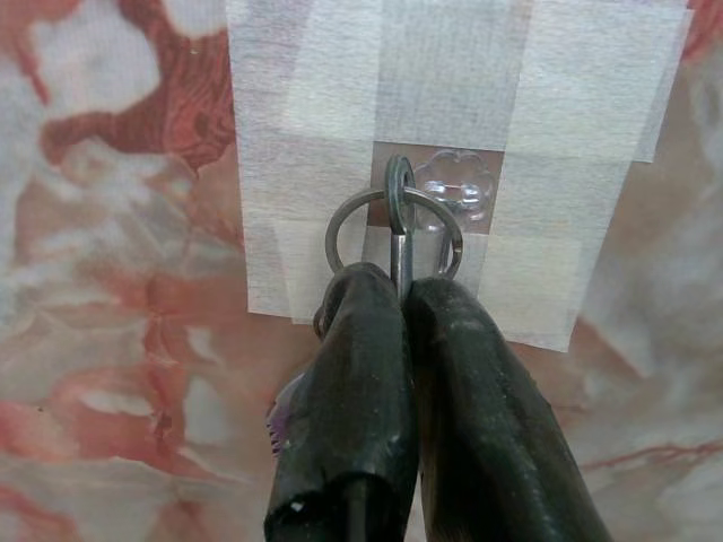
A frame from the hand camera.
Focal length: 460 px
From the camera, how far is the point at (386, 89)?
109 mm
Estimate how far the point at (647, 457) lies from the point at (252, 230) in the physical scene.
183 mm
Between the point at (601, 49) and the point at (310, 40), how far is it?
68 mm
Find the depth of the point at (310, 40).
103 mm
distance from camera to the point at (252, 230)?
128 mm
